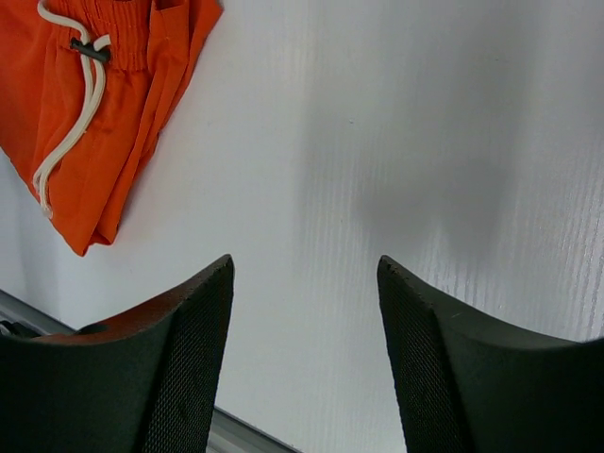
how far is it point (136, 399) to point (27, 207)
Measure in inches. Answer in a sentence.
The estimated distance from point (27, 207) to point (136, 399) is 20.1 inches.
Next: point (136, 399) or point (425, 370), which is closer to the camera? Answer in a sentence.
Of point (136, 399) and point (425, 370), the shallower in depth is point (136, 399).
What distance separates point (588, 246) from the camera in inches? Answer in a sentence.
Relative to the camera, point (588, 246) sits at a depth of 6.3 inches.
